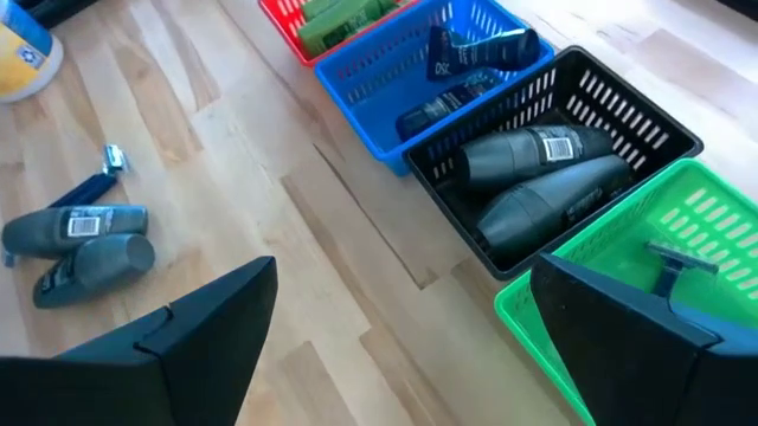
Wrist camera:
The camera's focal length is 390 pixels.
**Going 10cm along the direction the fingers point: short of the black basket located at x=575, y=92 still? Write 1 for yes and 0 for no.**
1

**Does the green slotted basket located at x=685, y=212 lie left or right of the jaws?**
right

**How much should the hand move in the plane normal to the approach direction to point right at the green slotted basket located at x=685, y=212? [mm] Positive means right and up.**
(188, -31)

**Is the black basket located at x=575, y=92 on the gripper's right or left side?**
right

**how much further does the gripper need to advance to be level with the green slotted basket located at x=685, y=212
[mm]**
135

